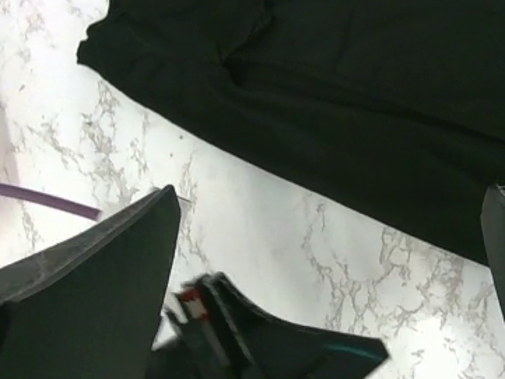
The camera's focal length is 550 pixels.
How much reach is still needed along the approach axis to get level with the dark cloth at (390,88)? A rough figure will do. Don't use digits. -> Two hundred forty-six millimetres
For the dark cloth at (390,88), what's the left/right correction for the gripper? A rough figure will do. Don't use digits. -> Right by fifty-two millimetres
